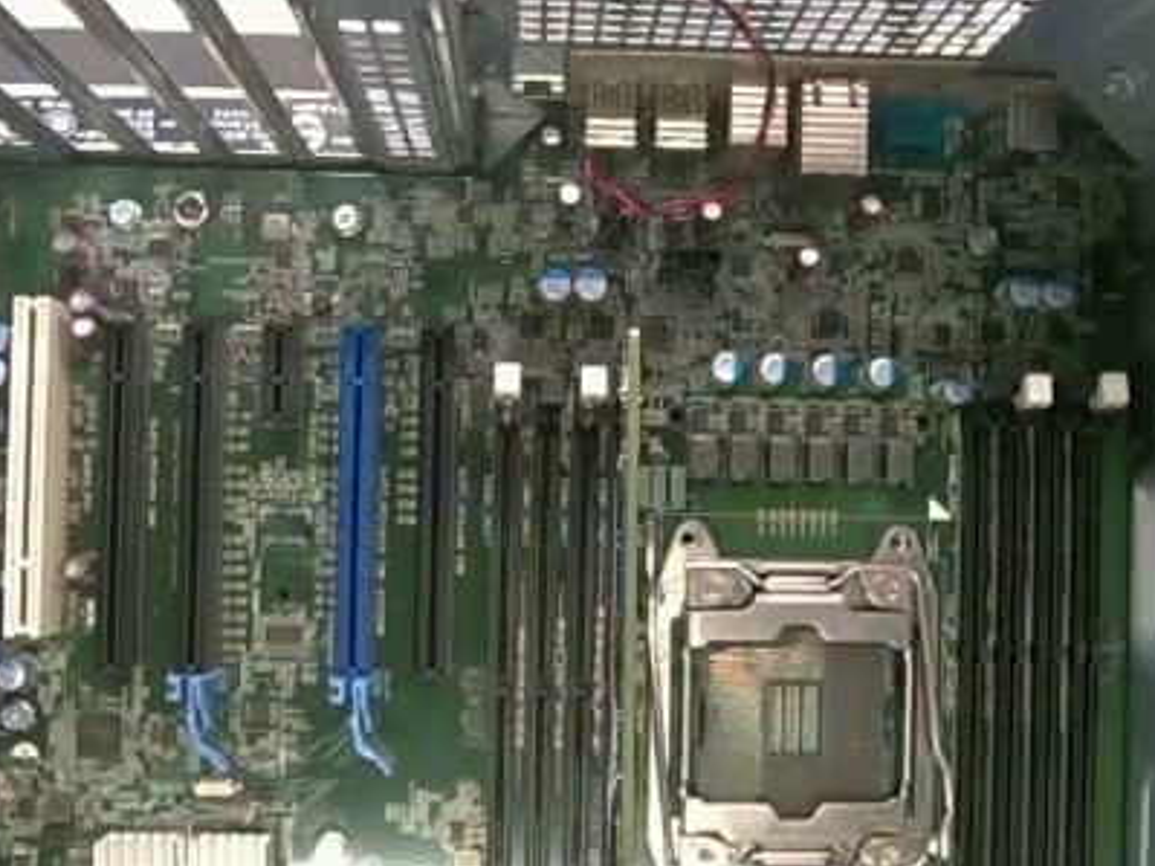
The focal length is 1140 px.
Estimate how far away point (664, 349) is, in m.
0.306
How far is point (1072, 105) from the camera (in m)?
0.297
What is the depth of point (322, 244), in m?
0.304
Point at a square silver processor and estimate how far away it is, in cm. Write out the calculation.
Position in the image: (797, 725)
Opposite edges: (656, 712), (940, 718)
Size in pixels = √((940 - 656)² + (718 - 712)²) = 284 px
Actual size ≈ 7.6 cm
Distance = focal length × actual size / size in pixels = 1140 × 7.6 / 284 = 30.5 cm
